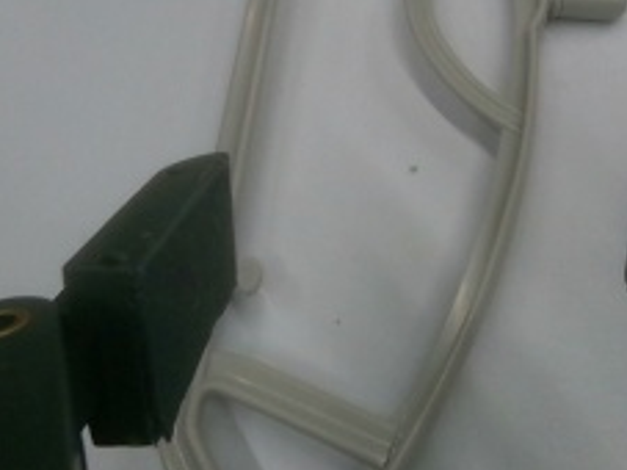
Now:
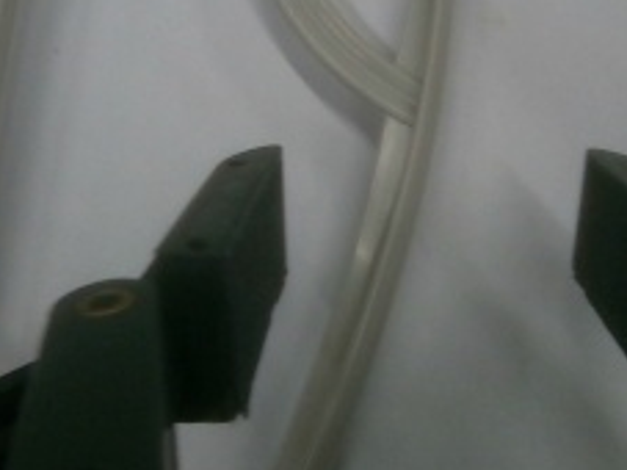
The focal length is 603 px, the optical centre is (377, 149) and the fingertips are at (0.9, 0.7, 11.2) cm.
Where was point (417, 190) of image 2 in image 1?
[522, 186]
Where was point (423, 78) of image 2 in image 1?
[525, 109]
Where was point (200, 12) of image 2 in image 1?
[374, 72]
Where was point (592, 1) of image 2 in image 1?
[622, 77]
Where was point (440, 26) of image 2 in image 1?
[533, 82]
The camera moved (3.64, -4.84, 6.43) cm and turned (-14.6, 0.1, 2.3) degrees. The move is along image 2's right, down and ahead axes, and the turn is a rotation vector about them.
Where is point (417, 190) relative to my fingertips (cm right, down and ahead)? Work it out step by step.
Same point in image 1: (522, 186)
Lens distortion: small
With the camera's turn undone = (522, 186) rotated by (14.6, -0.1, -2.3) degrees = (522, 25)
Parallax in y = 25 − 190 = -165 px
Pixels from centre = 25 − 149 = -124 px
Depth = (focal length × move down − pixels from centre × move ahead) ÷ parallax = (603 × (-4.84) − (-124) × 6.43) ÷ (-165) = (-2918.52 − (-797.32)) ÷ (-165) = -2121.2 ÷ (-165) = 12.9 cm
Right of the camera = (x − centre x) × depth ÷ focal length = (417 − 377) × 12.9 ÷ 603 = 0.9 cm
Down from the camera = (y − centre y) × depth ÷ focal length = (190 − 149) × 12.9 ÷ 603 = 0.9 cm
Offset = (right, down, depth) − fingertips = (0.9, 0.9, 12.9) − (0.9, 0.7, 11.2) = (0.0, 0.2, 1.7) cm
Would closing now pinch that exact spot? maybe
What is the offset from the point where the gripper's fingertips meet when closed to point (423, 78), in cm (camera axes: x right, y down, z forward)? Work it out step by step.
Same point in image 1: (525, 109)
Lens distortion: small
With the camera's turn undone = (525, 109) rotated by (14.6, -0.1, -2.3) degrees = (527, -58)
Parallax in y = -58 − 78 = -136 px
Pixels from centre = -58 − 149 = -207 px
Depth = (focal length × move down − pixels from centre × move ahead) ÷ parallax = (603 × (-4.84) − (-207) × 6.43) ÷ (-136) = (-2918.52 − (-1331.01)) ÷ (-136) = -1587.51 ÷ (-136) = 11.7 cm
Right of the camera = (x − centre x) × depth ÷ focal length = (423 − 377) × 11.7 ÷ 603 = 0.9 cm
Down from the camera = (y − centre y) × depth ÷ focal length = (78 − 149) × 11.7 ÷ 603 = -1.4 cm
Offset = (right, down, depth) − fingertips = (0.9, -1.4, 11.7) − (0.9, 0.7, 11.2) = (0.0, -2.1, 0.5) cm
Would closing now pinch that exact spot? maybe
